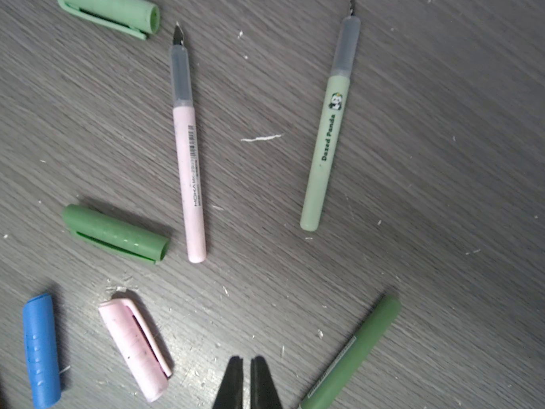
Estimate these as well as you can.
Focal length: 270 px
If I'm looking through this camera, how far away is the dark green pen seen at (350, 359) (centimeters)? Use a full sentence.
In this image, the depth of the dark green pen seen at (350, 359) is roughly 15.4 centimeters.
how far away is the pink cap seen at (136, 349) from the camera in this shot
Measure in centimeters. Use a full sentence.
The depth of the pink cap seen at (136, 349) is 14.9 centimeters.
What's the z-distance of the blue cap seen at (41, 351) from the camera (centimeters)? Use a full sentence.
Seen from the camera, the blue cap seen at (41, 351) lies at a depth of 14.8 centimeters.
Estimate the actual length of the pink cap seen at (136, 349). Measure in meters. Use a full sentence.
From one end to the other, the pink cap seen at (136, 349) is roughly 0.057 meters.
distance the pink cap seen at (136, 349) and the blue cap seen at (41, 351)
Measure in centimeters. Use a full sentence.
The blue cap seen at (41, 351) lies at a distance from the pink cap seen at (136, 349) of about 5.2 centimeters.
